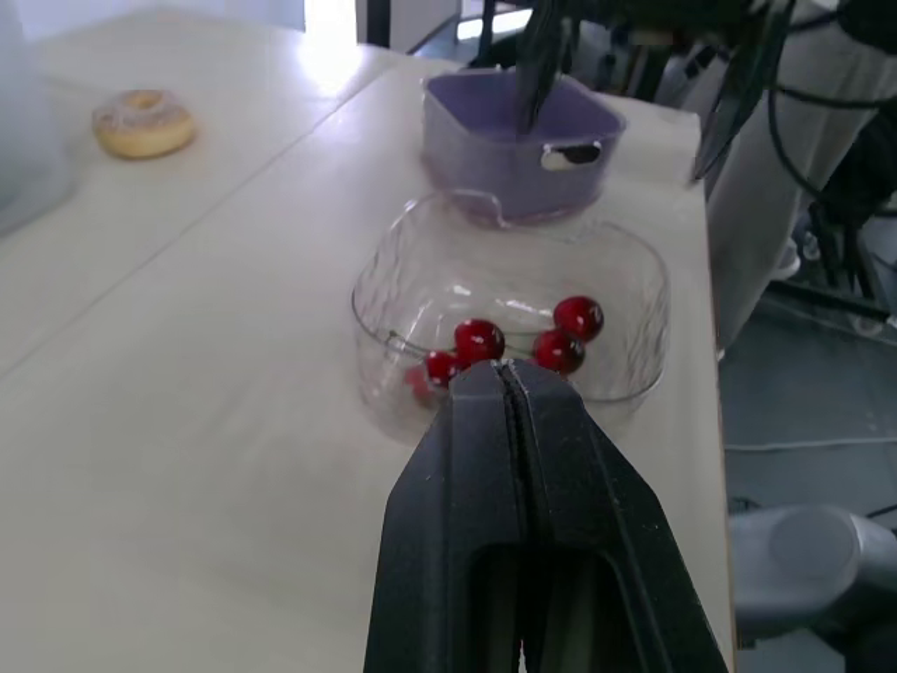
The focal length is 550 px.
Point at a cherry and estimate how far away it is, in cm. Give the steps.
Pixel: (578, 316)
Opposite edges: (557, 303), (601, 328)
Span in pixels = sqrt((601 - 557)**2 + (328 - 303)**2) = 51 px
Actual span ~ 3.2 cm
Depth = focal length * actual span / span in pixels = 550 * 3.2 / 51 = 34.5 cm
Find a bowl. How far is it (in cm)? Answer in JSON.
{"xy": [512, 283], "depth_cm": 39.5}
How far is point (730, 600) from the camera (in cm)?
25.3
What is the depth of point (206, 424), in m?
0.29
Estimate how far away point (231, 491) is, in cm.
26.1
